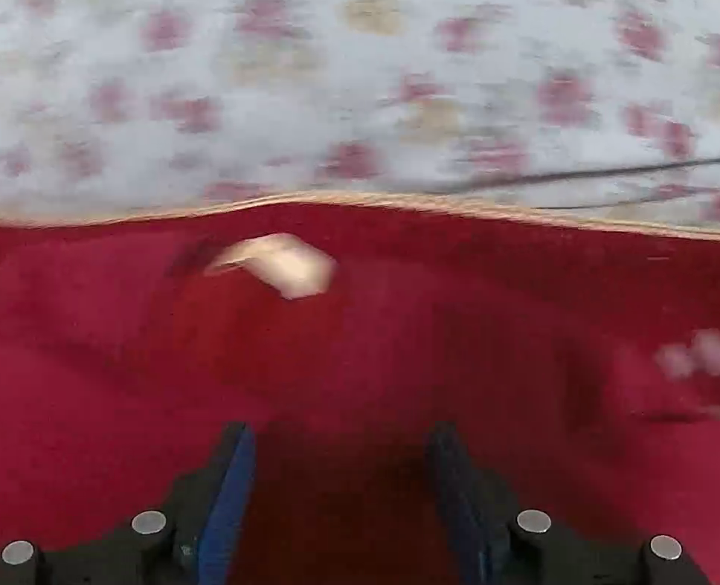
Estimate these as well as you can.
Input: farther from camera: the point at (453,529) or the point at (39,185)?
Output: the point at (39,185)
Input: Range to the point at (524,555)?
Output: approx. 7.0 cm
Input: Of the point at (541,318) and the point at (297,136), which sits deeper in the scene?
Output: the point at (297,136)
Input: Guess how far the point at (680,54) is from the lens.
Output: approx. 16.5 cm
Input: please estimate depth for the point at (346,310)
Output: approx. 15.4 cm
